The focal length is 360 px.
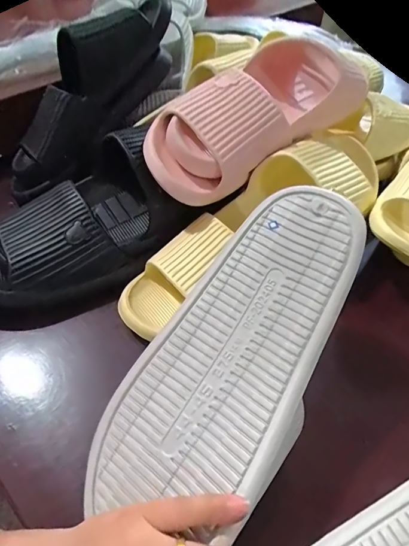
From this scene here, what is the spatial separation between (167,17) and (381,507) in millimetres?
498

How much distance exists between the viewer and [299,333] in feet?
0.795

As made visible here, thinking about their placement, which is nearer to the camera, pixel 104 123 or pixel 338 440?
pixel 338 440

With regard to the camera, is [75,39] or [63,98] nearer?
[75,39]

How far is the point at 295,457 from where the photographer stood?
261mm

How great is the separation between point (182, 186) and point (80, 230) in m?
0.105

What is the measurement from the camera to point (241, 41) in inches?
23.22

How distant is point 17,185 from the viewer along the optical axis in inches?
18.71

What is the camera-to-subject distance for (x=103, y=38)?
0.384 meters

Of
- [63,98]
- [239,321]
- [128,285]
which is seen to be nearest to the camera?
[239,321]

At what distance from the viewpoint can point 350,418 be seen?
286 mm

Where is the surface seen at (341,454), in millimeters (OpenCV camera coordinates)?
(102, 135, 270)

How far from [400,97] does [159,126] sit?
786 millimetres

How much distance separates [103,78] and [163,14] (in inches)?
3.93

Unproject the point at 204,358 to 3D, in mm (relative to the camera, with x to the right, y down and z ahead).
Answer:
(0, 59, 251)

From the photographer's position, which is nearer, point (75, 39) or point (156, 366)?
point (156, 366)

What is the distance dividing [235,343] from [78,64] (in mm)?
337

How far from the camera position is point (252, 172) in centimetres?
35.9

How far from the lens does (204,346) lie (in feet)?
0.833

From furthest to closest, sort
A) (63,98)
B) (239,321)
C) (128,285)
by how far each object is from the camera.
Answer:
(63,98) > (128,285) > (239,321)

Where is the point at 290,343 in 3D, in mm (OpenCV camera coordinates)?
(57, 47, 241)

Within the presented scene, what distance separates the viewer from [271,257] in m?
0.263

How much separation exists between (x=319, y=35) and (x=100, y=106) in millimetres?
552
